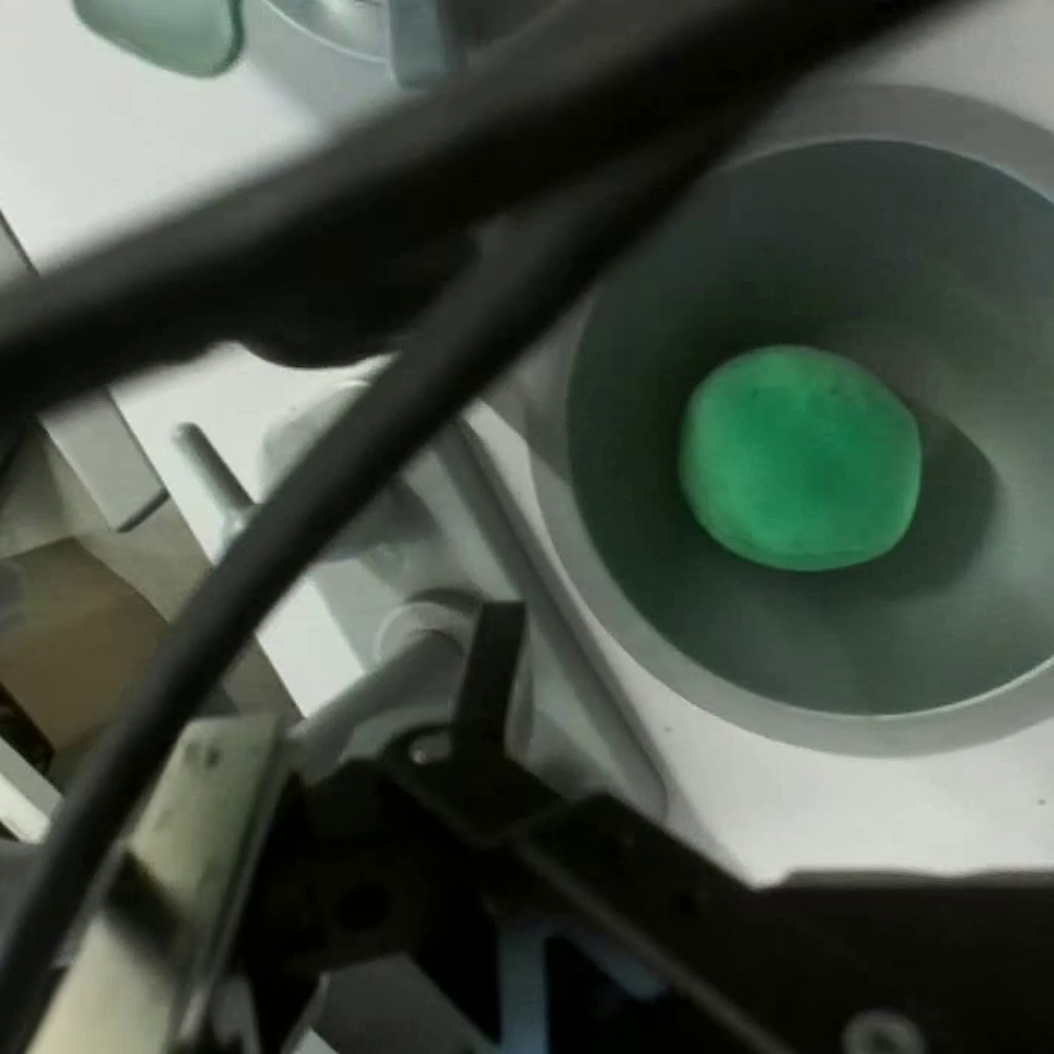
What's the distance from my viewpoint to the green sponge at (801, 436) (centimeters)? Somewhere near 26.9 cm.
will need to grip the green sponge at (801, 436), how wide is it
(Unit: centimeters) Looks like 6.2 cm.
